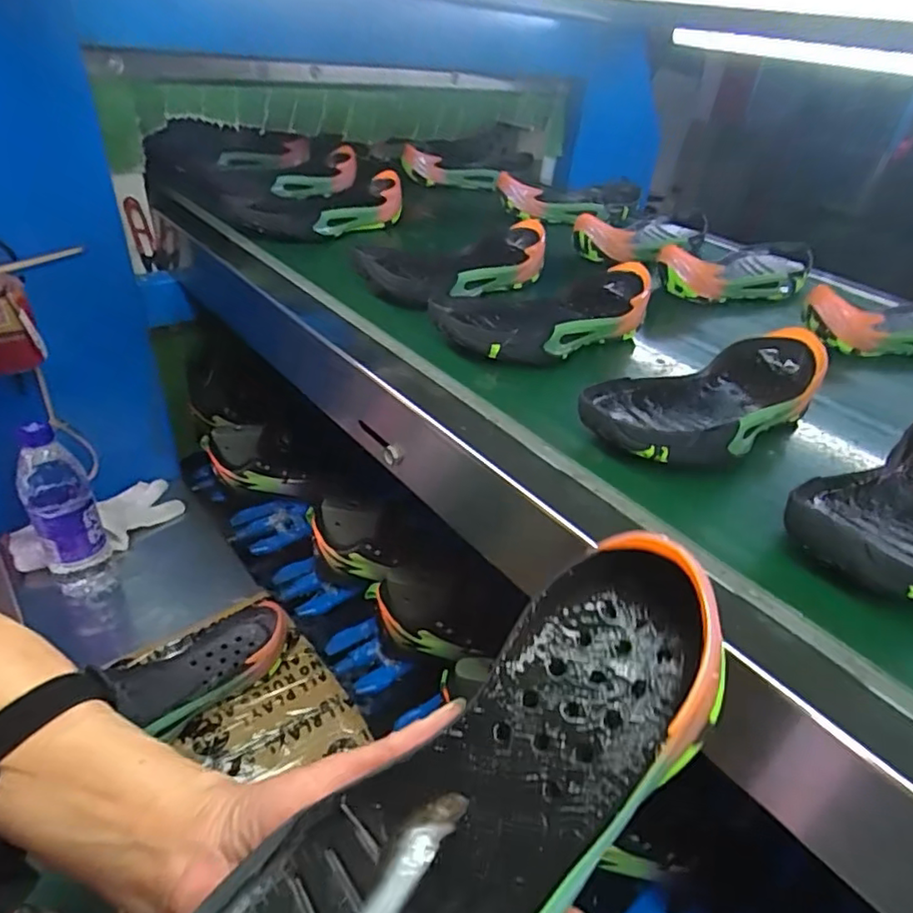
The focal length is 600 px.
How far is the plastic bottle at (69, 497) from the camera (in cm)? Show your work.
Edge pixels: (29, 422), (85, 569)
Actual size ≈ 17.9 cm
Size in the image = √((85 − 29)² + (569 − 422)²) = 157 px
Depth = focal length × actual size / size in the image = 600 × 17.9 / 157 = 68.4 cm
